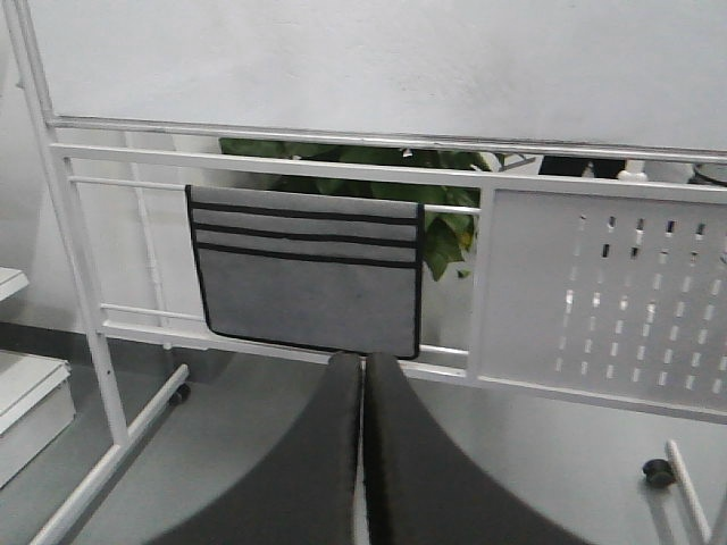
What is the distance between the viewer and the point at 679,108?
2.367ft

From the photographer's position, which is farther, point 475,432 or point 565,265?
point 475,432

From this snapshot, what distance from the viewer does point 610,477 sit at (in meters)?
1.296

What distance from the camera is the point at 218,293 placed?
919 millimetres

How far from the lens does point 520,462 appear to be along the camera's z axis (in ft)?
4.384

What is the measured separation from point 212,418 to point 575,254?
879mm

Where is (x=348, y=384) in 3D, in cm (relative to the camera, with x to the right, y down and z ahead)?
(-0.2, 2.3, 10.0)

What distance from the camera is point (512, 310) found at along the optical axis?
0.903m

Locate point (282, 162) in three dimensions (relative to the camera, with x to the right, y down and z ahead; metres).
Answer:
(-0.122, -0.144, 0.874)

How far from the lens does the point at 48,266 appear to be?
134.3 centimetres

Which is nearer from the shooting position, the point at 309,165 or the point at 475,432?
the point at 309,165

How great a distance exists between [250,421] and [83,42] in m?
0.992

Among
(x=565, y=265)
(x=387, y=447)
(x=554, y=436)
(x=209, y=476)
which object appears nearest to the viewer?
(x=387, y=447)

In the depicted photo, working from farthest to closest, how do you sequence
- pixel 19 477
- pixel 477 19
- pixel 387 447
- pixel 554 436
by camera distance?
pixel 554 436 > pixel 19 477 > pixel 477 19 > pixel 387 447

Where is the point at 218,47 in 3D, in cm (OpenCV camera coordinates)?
(-20.7, -30.4, 82.2)

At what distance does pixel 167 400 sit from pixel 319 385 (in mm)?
1344

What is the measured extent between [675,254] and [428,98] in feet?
1.357

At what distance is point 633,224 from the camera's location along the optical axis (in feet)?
2.604

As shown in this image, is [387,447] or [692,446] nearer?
[387,447]

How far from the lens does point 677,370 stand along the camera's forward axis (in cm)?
87.8

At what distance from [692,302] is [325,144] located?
1.979 ft

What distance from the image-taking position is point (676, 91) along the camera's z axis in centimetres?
71.4

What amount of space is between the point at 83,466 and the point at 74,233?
1.737ft
